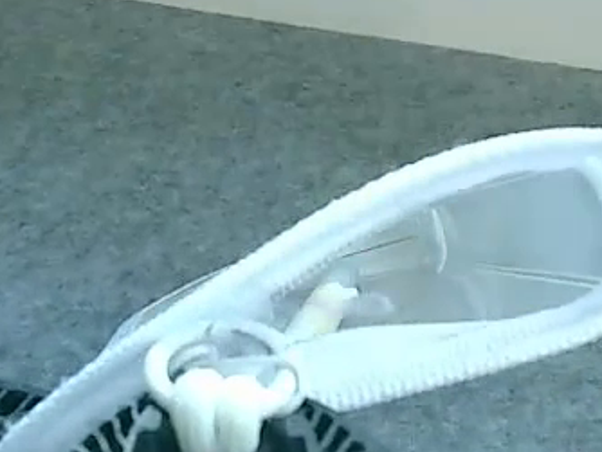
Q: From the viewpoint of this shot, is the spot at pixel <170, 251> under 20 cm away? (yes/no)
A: No
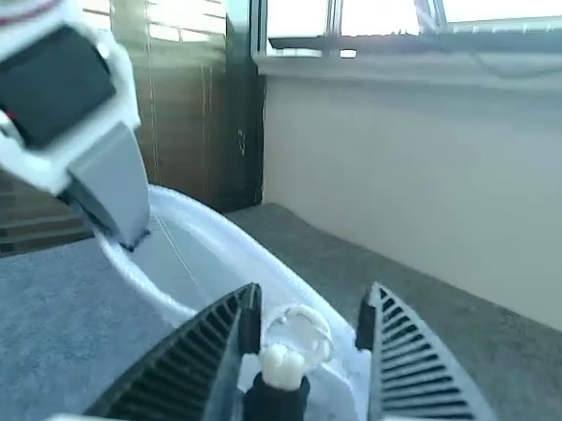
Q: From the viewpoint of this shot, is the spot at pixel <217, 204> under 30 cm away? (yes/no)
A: No
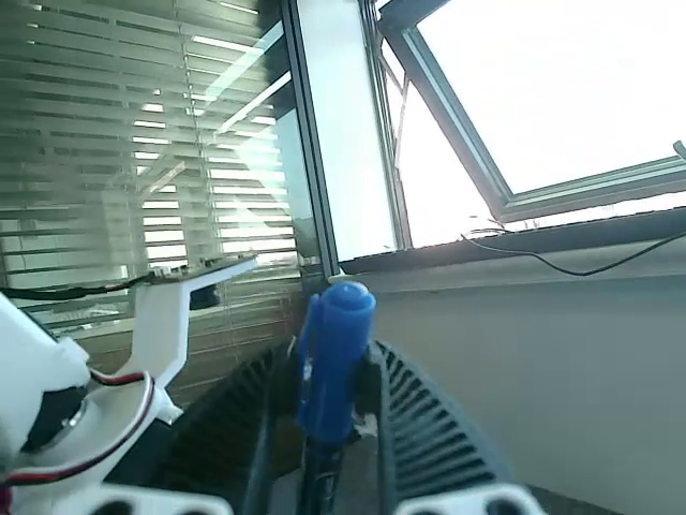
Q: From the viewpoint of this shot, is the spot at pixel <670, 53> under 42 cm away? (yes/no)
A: No
